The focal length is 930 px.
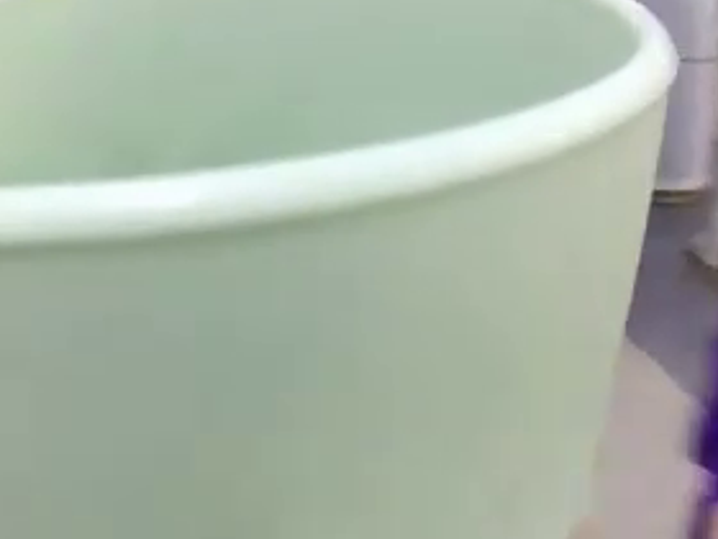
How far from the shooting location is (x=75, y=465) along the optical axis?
0.174 feet

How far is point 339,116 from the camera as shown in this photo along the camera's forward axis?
0.11 meters

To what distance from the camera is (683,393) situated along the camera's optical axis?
6.825 feet

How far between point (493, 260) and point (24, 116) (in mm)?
74

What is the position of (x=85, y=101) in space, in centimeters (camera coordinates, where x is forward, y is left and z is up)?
(11.1, 3.4, 2.1)

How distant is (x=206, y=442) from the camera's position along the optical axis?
53 millimetres

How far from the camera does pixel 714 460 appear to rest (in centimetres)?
60.3

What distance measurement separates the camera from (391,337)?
52 millimetres

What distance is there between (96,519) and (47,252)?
2.0cm

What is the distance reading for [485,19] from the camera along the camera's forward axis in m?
0.10

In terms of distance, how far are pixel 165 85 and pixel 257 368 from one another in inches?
2.84

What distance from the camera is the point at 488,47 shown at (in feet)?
0.32

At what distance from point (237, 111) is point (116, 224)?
0.07 m

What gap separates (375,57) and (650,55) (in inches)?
1.96

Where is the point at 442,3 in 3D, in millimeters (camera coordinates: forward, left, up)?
(101, -10, 30)

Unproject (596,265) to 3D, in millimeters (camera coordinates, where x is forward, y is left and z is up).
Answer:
(62, -16, 0)

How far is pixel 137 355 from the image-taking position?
4.9 centimetres

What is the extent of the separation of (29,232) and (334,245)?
0.051ft
